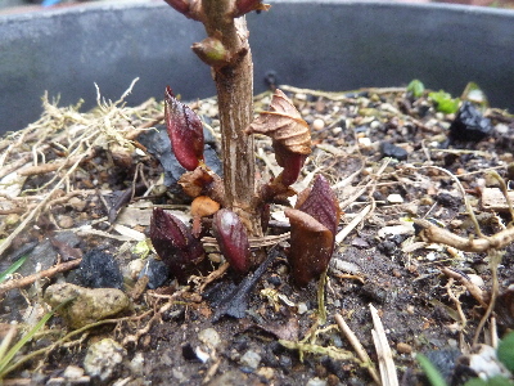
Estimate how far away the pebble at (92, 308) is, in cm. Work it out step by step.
Edge pixels: (43, 296), (128, 306)
True size: about 2.7 cm
Size in the image = sqrt((128 - 43)^2 + (306 - 296)^2) = 86 px
Focal length: about 370 px
Depth = focal length * true size / size in the image = 370 * 2.7 / 86 = 11.6 cm
